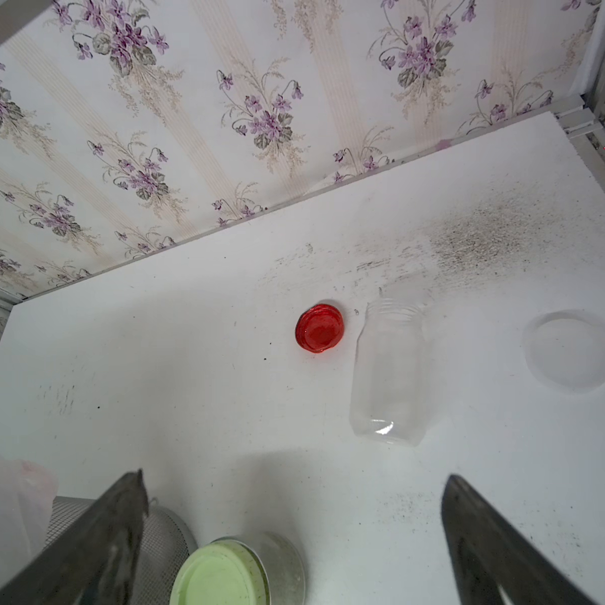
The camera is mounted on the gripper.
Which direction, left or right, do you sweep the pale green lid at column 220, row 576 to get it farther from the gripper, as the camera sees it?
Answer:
left
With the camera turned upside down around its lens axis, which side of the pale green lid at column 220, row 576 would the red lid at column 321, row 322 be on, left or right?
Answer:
left
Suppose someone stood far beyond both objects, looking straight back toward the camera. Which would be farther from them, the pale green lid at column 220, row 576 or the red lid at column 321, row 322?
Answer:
the pale green lid
